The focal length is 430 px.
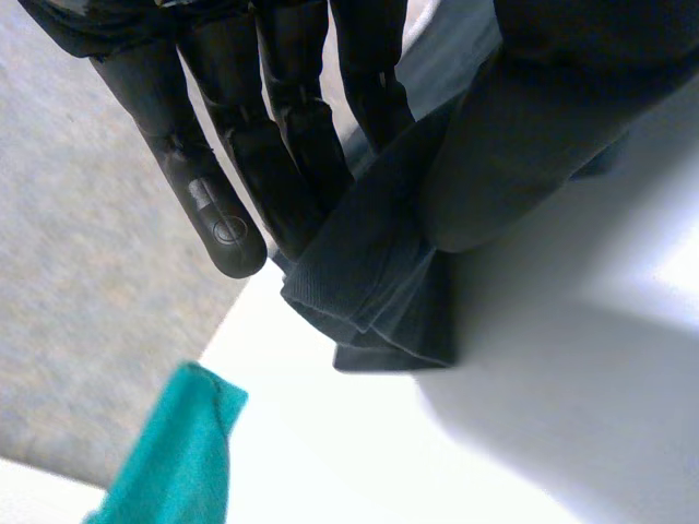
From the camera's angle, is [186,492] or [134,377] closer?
[186,492]

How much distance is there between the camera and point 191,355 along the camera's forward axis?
0.65 meters

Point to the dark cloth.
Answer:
(382,285)

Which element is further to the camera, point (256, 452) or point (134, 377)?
point (134, 377)

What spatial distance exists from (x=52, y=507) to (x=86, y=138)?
1.555ft

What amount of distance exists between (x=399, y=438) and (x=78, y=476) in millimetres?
608

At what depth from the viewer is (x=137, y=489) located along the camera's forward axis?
1.242ft

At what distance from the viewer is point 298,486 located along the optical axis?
0.27 m

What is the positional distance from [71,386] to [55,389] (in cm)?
1.9

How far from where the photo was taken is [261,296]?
56.1 centimetres

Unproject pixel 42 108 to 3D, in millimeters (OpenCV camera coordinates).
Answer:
(-394, -201, 542)

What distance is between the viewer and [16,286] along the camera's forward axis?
55.6 centimetres

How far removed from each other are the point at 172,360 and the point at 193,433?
0.27m

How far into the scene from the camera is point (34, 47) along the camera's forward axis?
0.53 metres

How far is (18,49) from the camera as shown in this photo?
525mm

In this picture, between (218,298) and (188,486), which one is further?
(218,298)

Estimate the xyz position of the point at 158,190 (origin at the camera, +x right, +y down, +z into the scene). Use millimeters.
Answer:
(-272, -107, 606)

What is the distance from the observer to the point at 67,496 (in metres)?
0.56
